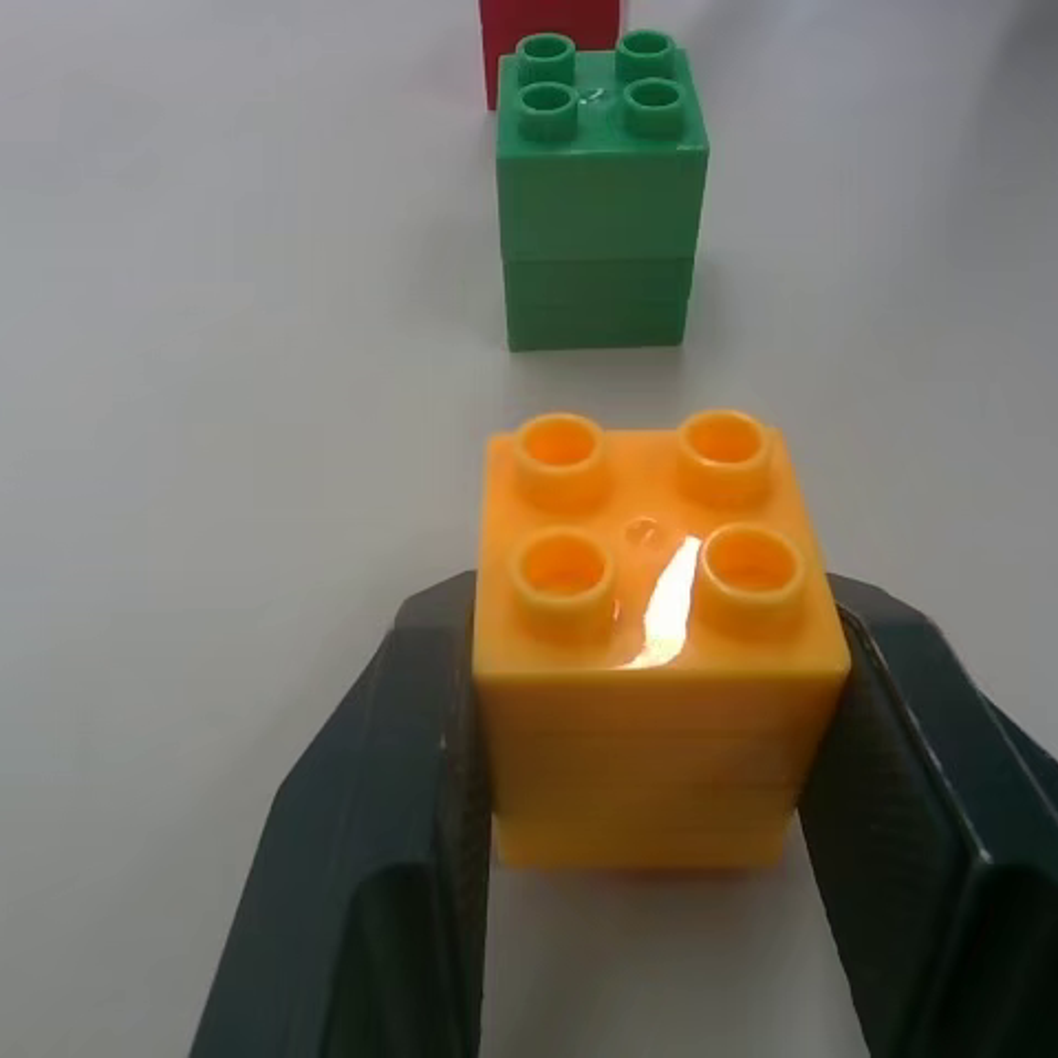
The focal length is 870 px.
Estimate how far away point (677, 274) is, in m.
0.14
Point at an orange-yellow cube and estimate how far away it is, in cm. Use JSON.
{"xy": [651, 631], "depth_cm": 7.3}
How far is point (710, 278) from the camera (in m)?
0.17
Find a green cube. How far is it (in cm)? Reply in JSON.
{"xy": [600, 197], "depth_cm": 13.5}
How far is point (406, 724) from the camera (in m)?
0.06
